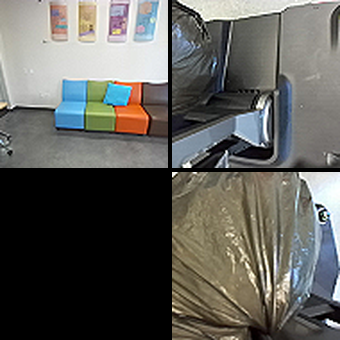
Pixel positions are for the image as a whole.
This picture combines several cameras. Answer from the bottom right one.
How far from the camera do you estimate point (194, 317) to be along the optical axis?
0.403 feet

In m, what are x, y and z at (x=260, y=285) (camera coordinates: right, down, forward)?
(0.003, 0.022, 0.124)

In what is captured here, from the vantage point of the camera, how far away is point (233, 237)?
0.440ft

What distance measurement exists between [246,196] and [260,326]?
0.109 metres

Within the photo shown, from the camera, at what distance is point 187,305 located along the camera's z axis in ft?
0.404

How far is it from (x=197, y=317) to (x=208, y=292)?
0.071 ft

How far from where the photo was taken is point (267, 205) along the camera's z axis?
0.145m

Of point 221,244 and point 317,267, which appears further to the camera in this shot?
point 317,267

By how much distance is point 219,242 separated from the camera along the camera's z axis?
134 mm

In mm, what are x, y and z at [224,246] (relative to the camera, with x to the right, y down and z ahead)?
(-26, -8, 132)

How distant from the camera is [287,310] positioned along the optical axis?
127 mm

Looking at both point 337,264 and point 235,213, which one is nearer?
point 235,213

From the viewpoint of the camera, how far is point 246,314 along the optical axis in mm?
120

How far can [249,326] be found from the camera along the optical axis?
121 millimetres

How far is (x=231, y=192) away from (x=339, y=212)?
1156 millimetres

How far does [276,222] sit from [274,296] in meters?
0.061

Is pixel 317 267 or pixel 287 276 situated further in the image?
pixel 317 267
